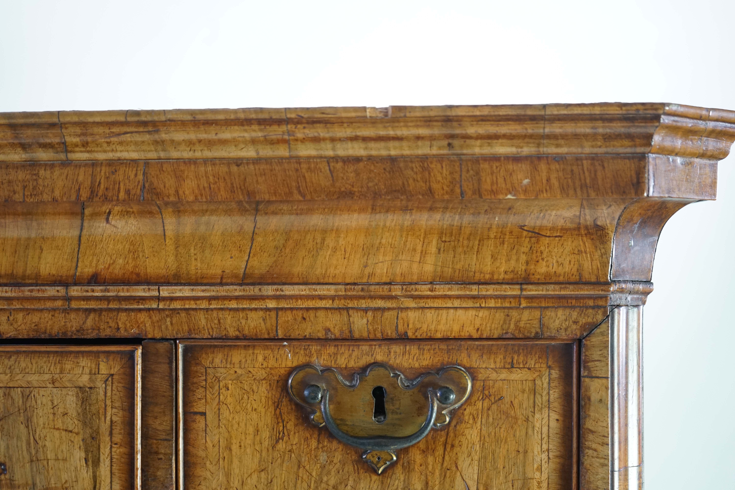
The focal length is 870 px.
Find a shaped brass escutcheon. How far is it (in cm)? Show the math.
Pixel: (379, 405)
Endpoints: (291, 397), (463, 402)
Apparent span = √((463 − 291)² + (402 − 397)²) = 172 px
Physical span ≈ 10.4 cm
Depth = focal length × physical span / apparent span = 870 × 10.4 / 172 = 52.6 cm
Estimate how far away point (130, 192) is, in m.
0.507
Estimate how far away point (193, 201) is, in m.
0.507
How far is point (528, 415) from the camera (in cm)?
52.7
